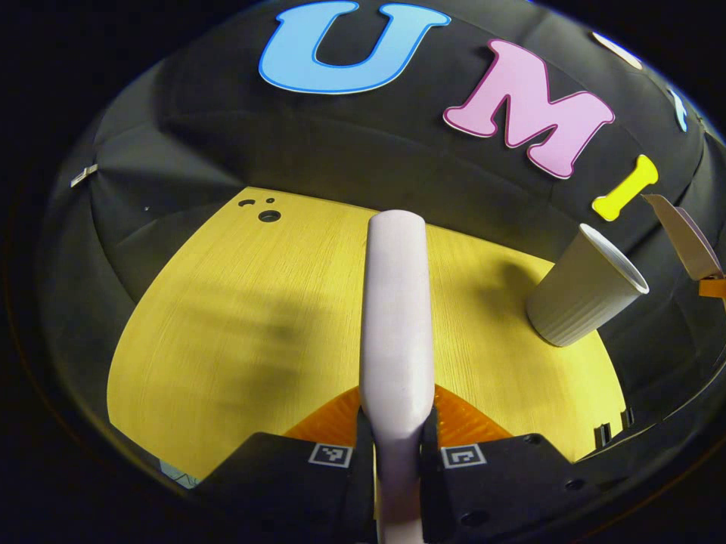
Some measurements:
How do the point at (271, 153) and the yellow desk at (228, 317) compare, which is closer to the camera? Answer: The yellow desk at (228, 317)
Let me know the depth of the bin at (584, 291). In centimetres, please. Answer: Roughly 31.1 cm
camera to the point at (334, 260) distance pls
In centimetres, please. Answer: Roughly 47.2 cm
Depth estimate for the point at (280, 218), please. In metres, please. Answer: Roughly 0.539 m
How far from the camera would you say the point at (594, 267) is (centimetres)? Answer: Roughly 28.5 cm
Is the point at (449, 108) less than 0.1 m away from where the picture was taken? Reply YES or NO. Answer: NO
